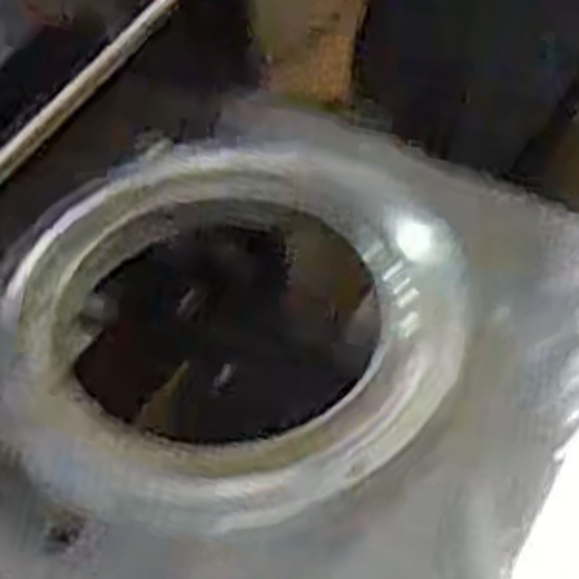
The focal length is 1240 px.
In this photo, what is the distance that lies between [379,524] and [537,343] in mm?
71

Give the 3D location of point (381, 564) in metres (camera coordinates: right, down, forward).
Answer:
(0.022, 0.067, 0.299)

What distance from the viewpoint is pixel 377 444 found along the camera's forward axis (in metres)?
0.300

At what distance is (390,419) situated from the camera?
30.3 cm

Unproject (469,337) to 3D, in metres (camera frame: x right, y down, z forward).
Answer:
(0.048, 0.013, 0.334)

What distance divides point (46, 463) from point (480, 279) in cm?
12.6

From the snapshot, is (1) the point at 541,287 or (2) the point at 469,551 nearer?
(2) the point at 469,551

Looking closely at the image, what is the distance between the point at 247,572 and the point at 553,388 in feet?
0.321

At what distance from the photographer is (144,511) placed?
294 mm

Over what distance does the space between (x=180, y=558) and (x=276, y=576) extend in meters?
0.023

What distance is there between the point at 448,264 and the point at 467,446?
51 mm

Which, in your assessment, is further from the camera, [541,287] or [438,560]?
[541,287]

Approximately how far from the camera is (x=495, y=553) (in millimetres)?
305

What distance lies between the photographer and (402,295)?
0.336 meters

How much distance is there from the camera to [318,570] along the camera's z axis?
29.6 cm

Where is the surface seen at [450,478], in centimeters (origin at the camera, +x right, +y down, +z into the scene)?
(4.1, 4.8, 31.5)

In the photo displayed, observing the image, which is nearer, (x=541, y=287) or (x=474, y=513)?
(x=474, y=513)

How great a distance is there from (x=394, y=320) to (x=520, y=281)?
0.037m

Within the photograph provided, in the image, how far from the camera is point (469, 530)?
308mm

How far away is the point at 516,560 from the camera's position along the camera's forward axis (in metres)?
0.303

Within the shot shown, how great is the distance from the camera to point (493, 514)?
0.312m
